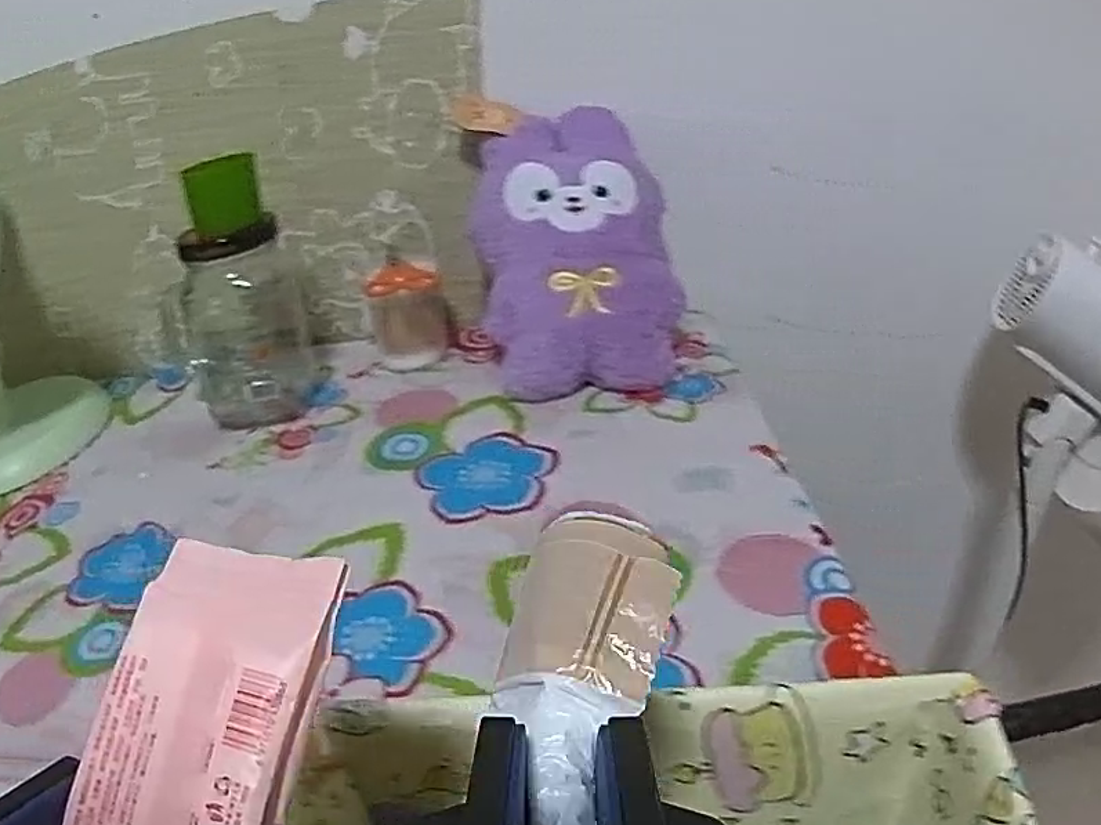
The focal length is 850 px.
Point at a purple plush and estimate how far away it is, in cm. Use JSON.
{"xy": [565, 209], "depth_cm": 54.2}
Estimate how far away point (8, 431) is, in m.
0.564
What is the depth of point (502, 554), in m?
0.435
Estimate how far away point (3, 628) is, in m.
0.410
